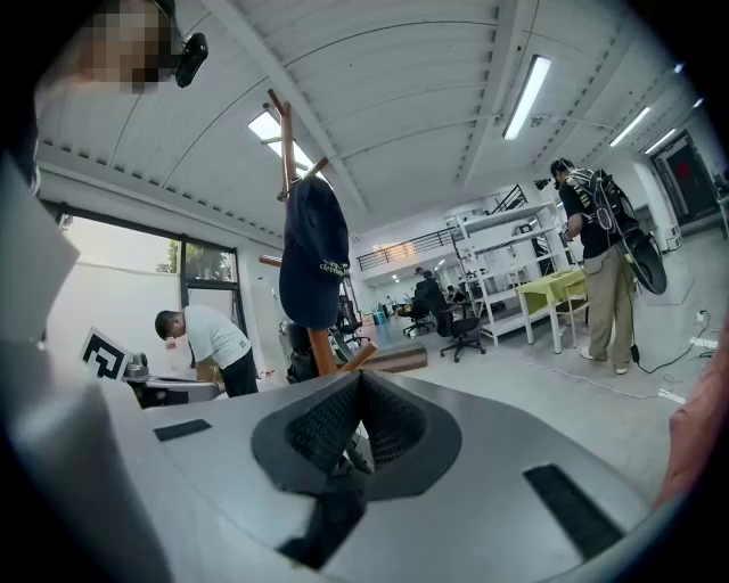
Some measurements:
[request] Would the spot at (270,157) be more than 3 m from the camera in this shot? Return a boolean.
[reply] False
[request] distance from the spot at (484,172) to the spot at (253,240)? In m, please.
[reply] Roughly 4.47 m
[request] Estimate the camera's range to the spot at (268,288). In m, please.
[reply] Roughly 2.38 m
